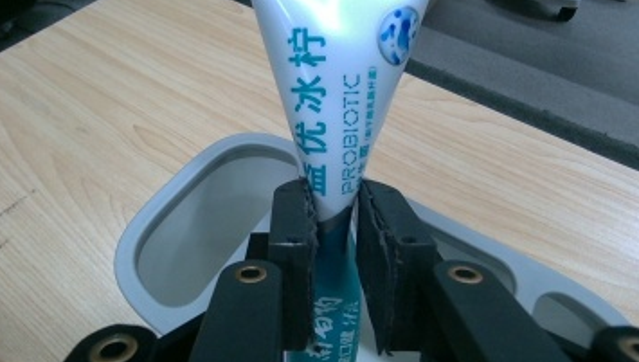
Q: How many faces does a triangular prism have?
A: Five faces
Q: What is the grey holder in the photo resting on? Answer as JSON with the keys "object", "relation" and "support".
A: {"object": "grey holder", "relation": "on", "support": "wood-grain tabletop"}
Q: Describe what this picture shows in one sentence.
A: A black gripper is holding a white and teal tube with Chinese writing above a grey compartmented holder on a wood-grain table.
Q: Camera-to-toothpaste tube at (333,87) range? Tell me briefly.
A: Somewhere near 0.076 m.
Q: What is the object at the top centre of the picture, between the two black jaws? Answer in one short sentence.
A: It is a white and teal toothpaste tube.
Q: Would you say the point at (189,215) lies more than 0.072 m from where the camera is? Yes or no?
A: yes
